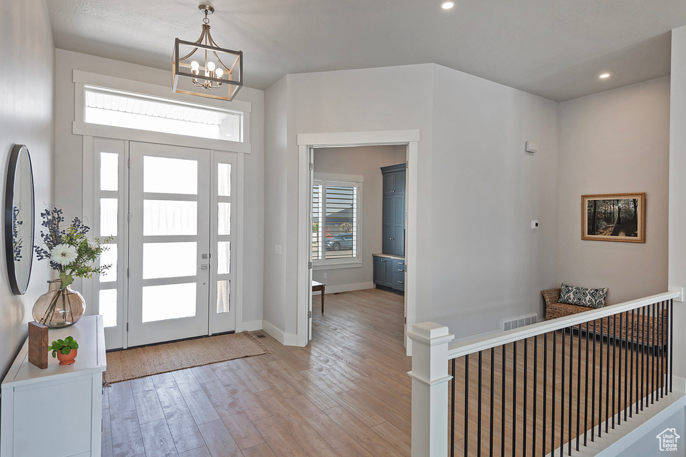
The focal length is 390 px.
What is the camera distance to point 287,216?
14.4 ft

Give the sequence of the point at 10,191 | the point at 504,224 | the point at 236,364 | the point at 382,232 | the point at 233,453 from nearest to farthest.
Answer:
the point at 10,191 → the point at 233,453 → the point at 236,364 → the point at 504,224 → the point at 382,232

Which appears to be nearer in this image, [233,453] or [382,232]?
[233,453]

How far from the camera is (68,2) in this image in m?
2.98

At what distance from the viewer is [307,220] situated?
4.40 metres

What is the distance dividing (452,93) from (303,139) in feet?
5.58

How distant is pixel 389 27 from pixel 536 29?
1255mm

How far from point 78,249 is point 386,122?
9.85ft

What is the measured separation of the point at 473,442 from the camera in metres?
2.54

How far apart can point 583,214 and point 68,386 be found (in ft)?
18.5

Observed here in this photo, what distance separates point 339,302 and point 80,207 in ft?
13.4

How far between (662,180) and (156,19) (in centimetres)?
543

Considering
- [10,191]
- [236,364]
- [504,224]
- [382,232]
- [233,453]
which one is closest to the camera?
[10,191]

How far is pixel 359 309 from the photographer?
619 centimetres

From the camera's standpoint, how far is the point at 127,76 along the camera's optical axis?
163 inches

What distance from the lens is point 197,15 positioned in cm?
313

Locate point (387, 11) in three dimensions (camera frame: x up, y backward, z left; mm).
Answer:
(1696, -3033, -347)

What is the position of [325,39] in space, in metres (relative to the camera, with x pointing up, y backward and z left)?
(1.71, -3.53, 0.15)

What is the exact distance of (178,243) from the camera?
14.5 ft

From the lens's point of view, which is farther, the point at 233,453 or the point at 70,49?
the point at 70,49

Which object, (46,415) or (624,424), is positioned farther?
(624,424)

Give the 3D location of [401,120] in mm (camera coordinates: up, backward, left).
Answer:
(1141, -4121, -620)

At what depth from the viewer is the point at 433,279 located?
4148mm
